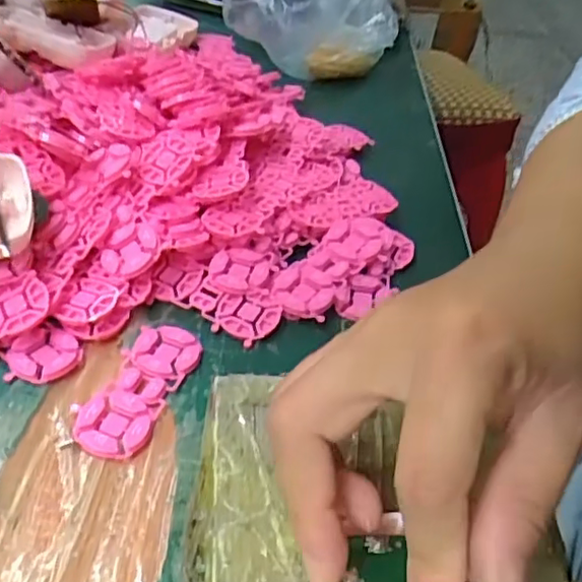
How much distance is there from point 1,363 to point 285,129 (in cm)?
23.2

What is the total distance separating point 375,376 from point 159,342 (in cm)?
14.4

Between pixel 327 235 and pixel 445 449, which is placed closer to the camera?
pixel 445 449

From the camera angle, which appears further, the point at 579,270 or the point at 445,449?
the point at 579,270

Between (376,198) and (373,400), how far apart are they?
0.766 ft

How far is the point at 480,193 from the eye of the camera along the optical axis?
116.9 cm

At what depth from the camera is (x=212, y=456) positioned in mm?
228

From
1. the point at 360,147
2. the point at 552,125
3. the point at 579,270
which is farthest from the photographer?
the point at 360,147

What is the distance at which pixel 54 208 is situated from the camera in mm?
315

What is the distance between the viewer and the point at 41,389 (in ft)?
0.872

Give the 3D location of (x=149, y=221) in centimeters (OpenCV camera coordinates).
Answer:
(-7.2, -3.4, 32.0)

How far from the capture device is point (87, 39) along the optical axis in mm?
441

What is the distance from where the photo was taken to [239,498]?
214 millimetres

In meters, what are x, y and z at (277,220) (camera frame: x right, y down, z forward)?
(-0.008, -0.038, 0.355)

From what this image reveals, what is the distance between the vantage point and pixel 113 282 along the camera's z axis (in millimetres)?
304

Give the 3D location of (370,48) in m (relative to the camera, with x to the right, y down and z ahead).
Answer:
(0.061, -0.189, 0.521)

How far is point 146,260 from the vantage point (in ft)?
0.995

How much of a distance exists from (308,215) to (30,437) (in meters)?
0.191

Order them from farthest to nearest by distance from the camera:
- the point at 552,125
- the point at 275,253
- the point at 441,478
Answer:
the point at 275,253, the point at 552,125, the point at 441,478

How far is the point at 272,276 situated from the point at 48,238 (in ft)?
0.374

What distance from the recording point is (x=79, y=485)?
9.26 inches

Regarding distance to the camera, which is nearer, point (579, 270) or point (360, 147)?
point (579, 270)

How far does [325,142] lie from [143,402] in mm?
239
